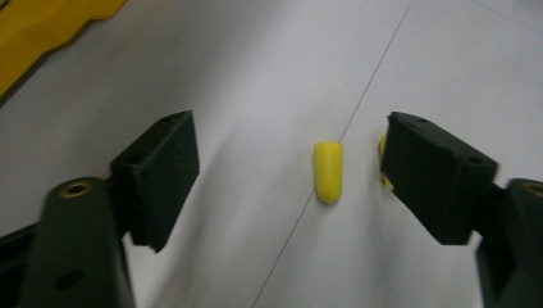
Please report the distance between the lens and the spot at (x=96, y=82). In inches, please. No need to be exact.
5
Please report the distance between the lens and the spot at (x=379, y=23). In inches, please. No need to be exact.
6
Please report the distance between the lens and the spot at (x=222, y=95). In inches, please. No need to be exact.
5
